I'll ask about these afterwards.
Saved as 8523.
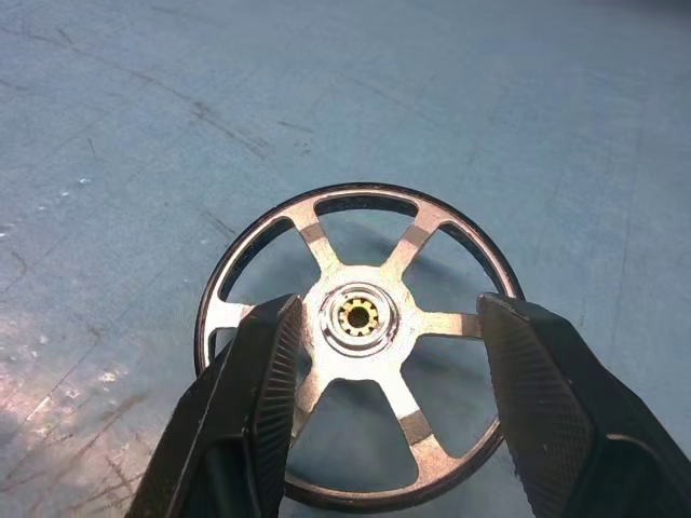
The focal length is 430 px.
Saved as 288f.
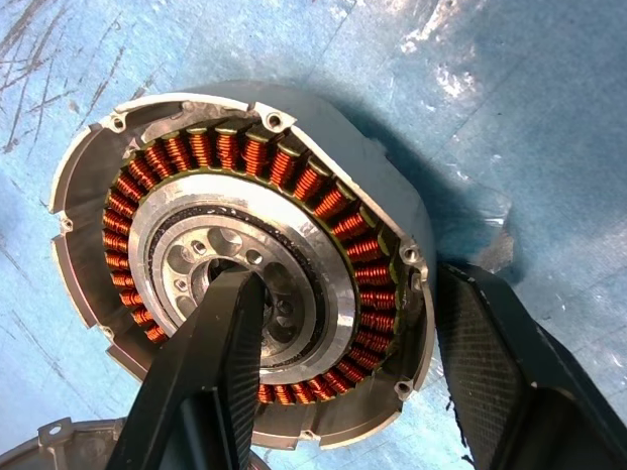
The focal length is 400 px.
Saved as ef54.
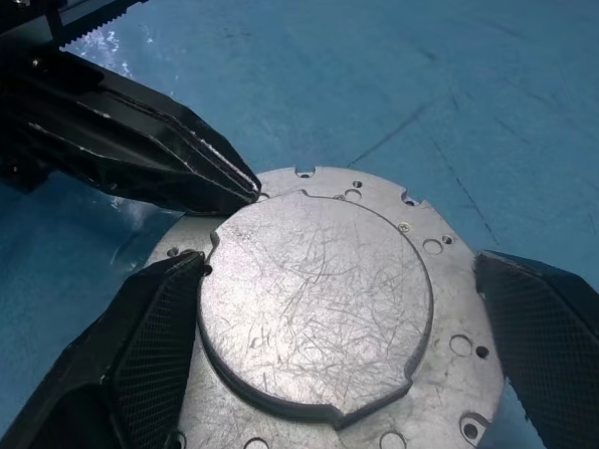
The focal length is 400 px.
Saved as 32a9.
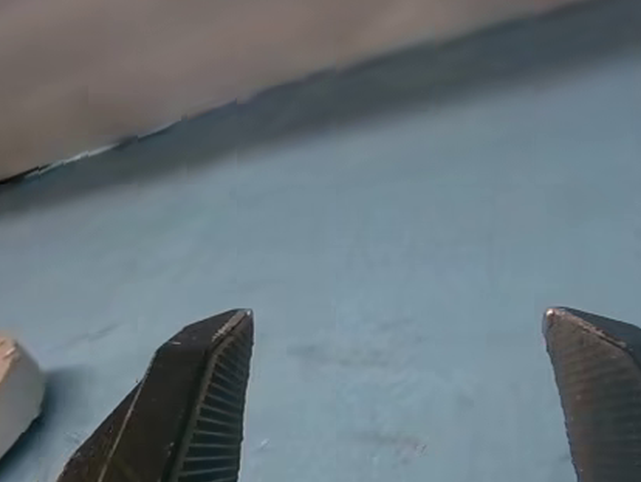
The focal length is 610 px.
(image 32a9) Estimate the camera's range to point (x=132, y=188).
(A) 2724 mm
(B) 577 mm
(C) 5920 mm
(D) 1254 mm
B
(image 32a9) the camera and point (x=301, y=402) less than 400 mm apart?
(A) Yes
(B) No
A
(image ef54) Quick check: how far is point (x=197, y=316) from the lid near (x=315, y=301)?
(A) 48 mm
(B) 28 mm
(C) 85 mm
B
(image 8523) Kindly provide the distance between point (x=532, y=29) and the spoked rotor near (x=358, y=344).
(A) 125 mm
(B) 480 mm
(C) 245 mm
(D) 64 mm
C
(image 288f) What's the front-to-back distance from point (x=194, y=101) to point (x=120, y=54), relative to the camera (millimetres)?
22 mm
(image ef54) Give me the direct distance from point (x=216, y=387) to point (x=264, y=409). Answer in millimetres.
11 mm
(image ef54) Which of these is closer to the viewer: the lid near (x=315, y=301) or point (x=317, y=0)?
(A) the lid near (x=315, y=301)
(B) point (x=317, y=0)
A
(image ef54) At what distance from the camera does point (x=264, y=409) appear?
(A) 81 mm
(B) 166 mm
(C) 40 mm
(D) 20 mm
A
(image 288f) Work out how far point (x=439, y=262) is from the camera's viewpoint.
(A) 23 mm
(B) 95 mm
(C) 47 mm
B
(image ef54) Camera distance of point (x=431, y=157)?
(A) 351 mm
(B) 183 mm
B
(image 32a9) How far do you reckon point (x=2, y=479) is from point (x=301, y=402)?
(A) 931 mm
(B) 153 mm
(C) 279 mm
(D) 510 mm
B
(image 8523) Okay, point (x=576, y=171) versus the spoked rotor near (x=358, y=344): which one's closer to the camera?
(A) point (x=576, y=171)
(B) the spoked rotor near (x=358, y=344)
B
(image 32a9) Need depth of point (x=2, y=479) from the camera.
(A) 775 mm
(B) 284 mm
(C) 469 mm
B
